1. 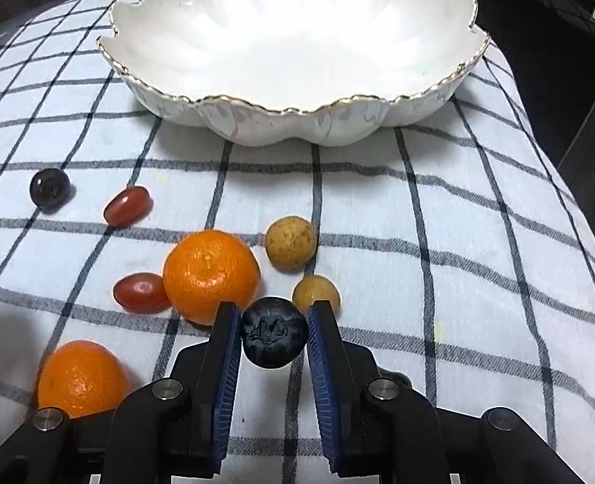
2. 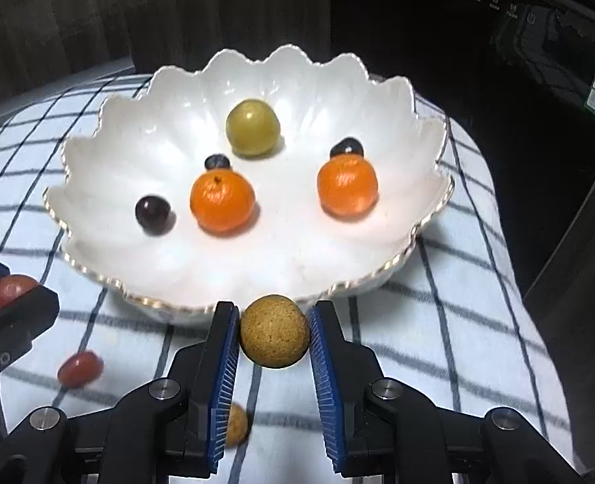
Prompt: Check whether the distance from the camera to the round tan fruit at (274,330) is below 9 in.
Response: Yes

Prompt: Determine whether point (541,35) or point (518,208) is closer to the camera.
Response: Point (541,35)

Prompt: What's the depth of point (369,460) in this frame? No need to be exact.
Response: 3 in

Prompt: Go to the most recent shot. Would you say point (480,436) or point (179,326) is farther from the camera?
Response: Point (179,326)

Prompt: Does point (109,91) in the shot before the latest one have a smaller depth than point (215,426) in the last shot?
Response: No

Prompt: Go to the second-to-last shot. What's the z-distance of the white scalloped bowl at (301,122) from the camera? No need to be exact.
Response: 8 in

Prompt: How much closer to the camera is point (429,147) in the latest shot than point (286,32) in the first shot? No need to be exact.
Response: 3 in

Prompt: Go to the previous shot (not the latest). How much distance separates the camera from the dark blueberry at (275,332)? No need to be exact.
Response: 4 in

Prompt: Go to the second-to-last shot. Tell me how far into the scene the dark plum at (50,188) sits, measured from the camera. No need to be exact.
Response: 9 in

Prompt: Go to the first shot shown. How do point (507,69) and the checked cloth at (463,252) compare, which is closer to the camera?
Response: The checked cloth at (463,252)

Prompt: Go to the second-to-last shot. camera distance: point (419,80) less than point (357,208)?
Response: No

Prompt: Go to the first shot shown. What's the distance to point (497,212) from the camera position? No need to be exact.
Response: 9 in

